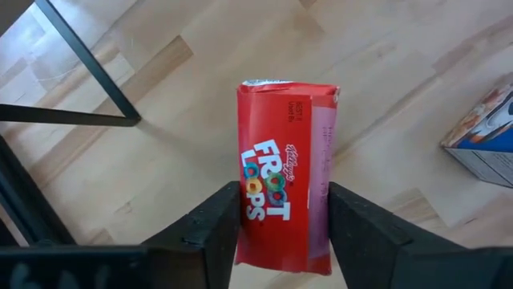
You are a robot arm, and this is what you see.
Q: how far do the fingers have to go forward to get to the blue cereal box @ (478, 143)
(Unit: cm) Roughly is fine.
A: Looks like 6 centimeters.
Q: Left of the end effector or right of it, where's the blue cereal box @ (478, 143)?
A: Going by the photo, right.
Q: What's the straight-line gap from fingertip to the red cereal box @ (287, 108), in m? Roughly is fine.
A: Distance is 0.04 meters.
